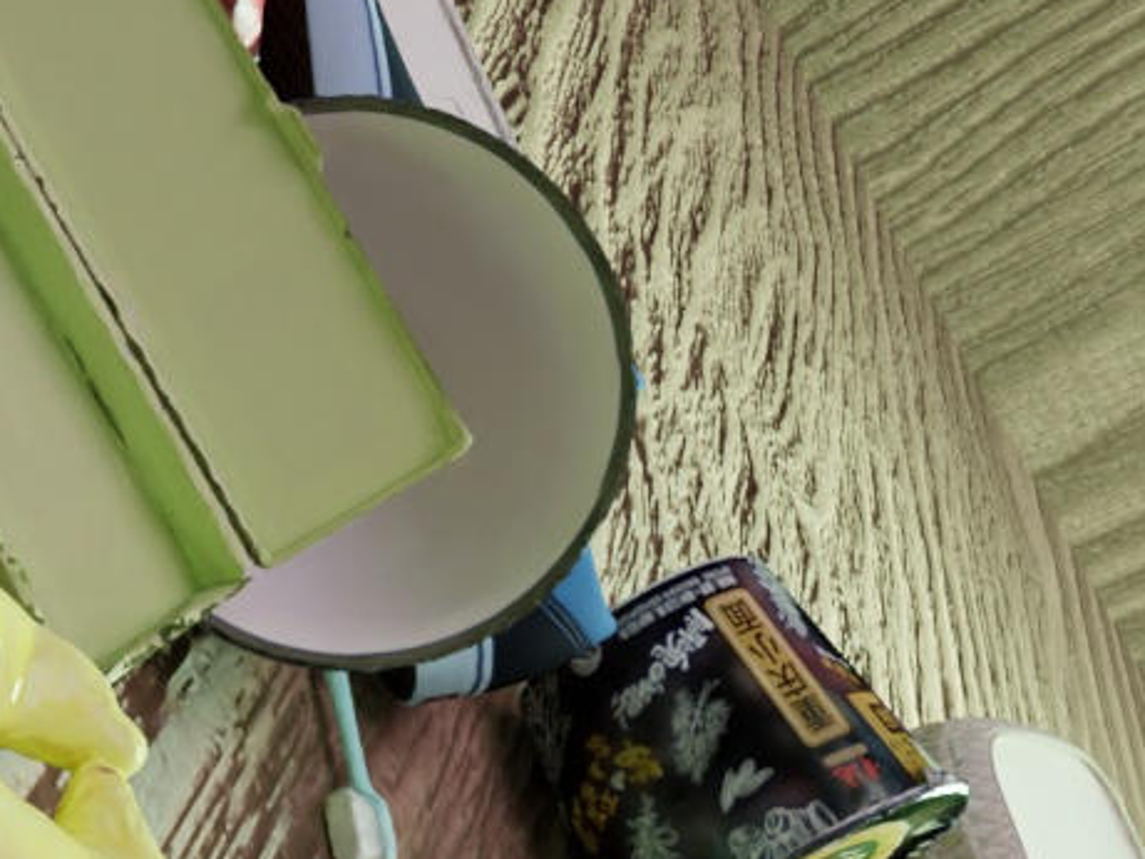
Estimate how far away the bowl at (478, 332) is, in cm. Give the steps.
Edge pixels: (464, 120), (369, 672)
Actual span ≈ 15.6 cm
Span in the image = √((464 − 369)² + (672 − 120)²) = 560 px
Focal length ≈ 2280 px
Depth = focal length × actual span / span in the image = 2280 × 15.6 / 560 = 63.5 cm
